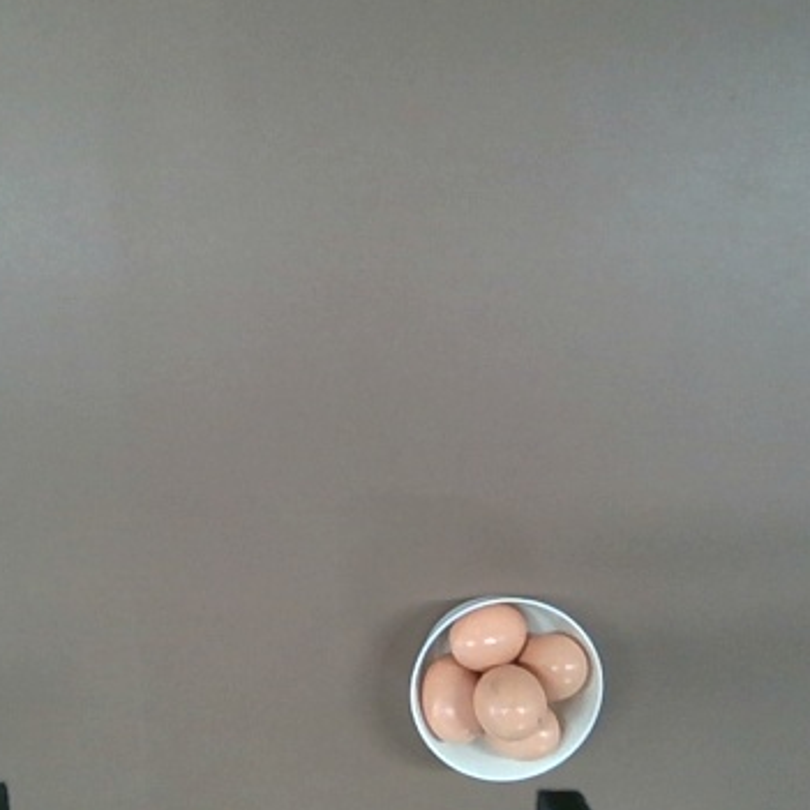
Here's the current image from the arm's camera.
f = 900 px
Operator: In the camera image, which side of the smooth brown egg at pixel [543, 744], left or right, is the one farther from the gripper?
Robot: Right.
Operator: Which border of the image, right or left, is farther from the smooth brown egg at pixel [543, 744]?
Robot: Left.
